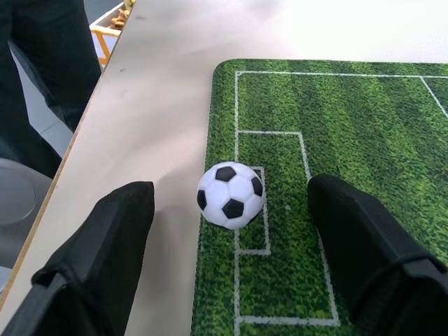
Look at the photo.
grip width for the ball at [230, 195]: 0.021 metres
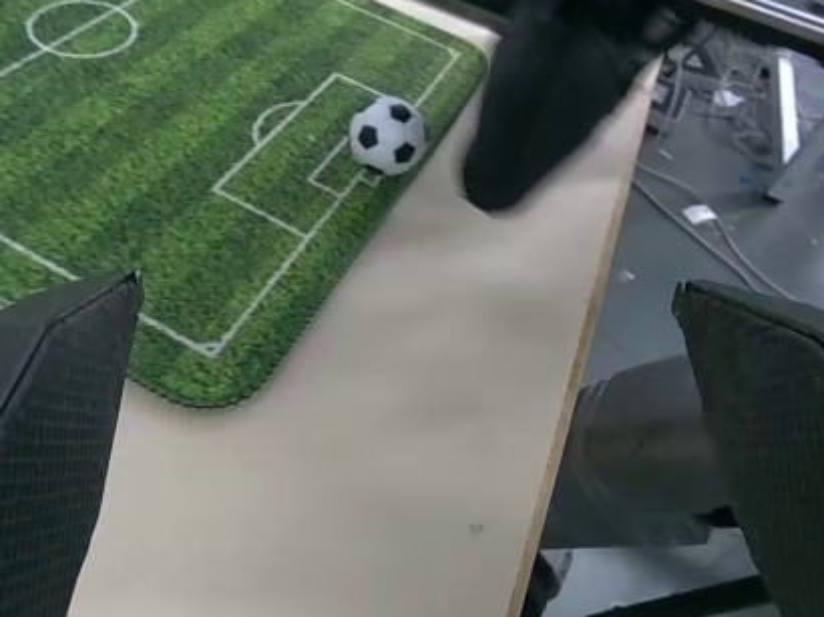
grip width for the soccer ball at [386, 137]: 0.022 metres
